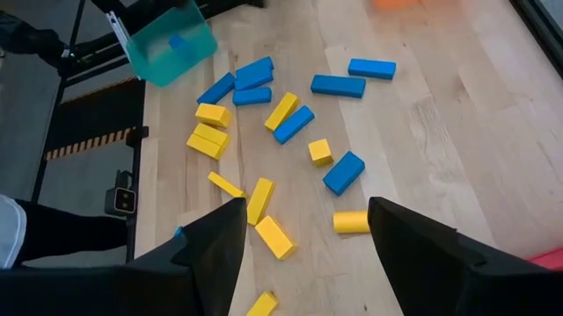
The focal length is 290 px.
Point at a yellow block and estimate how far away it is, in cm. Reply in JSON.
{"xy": [282, 246], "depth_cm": 40.7}
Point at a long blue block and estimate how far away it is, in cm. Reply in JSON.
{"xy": [348, 168], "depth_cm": 41.7}
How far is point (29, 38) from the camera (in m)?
0.666
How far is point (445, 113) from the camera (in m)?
0.427
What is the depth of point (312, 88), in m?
0.504
